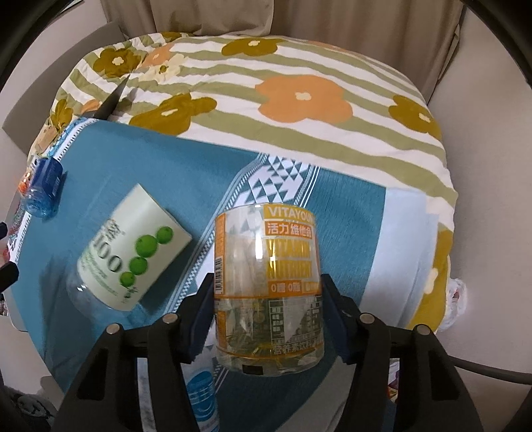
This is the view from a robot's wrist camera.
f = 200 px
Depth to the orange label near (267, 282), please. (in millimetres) 84mm
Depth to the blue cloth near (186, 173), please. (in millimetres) 193mm
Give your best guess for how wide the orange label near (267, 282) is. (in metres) 0.052m
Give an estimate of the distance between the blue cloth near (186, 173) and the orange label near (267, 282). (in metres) 0.158m
